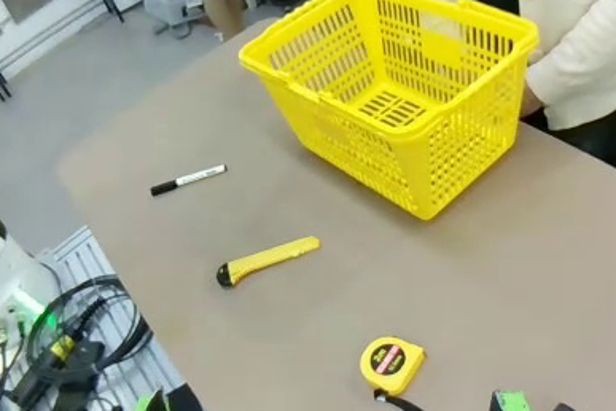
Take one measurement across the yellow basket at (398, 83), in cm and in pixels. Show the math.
Physical size ≈ 27.5 cm
Edges: (336, 165), (436, 0)
Apparent size = √((436 − 336)² + (165 − 0)²) = 193 px
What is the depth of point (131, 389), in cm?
87.8
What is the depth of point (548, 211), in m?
0.695
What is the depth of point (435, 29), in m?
0.790
